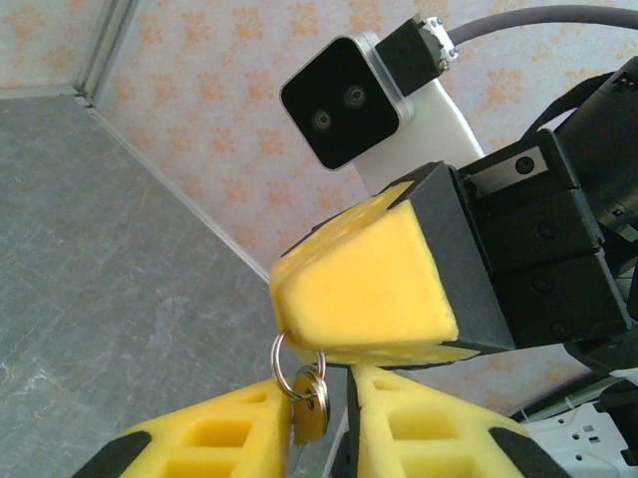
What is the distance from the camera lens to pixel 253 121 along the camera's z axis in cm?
68.1

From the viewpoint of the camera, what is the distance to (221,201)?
0.77 m

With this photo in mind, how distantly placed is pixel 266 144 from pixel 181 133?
0.17 m

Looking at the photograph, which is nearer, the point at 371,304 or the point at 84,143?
the point at 371,304

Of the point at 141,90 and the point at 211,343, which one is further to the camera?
the point at 141,90

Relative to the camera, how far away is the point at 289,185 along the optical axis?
27.87 inches

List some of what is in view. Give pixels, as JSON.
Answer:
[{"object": "key ring", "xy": [284, 363]}]

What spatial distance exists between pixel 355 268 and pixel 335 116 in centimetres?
9.4

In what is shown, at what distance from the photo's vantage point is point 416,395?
75 mm

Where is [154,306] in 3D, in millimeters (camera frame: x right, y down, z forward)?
(-214, 88, 521)

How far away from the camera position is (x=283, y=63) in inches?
24.61

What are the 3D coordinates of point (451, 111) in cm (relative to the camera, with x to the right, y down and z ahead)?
(5.5, -5.2, 15.6)

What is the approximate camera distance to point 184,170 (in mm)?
768

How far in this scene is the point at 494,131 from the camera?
0.57m

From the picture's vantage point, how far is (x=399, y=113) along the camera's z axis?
0.497 feet

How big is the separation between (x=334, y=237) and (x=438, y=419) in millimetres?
50

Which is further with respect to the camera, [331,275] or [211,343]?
[211,343]

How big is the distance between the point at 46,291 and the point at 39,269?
31mm
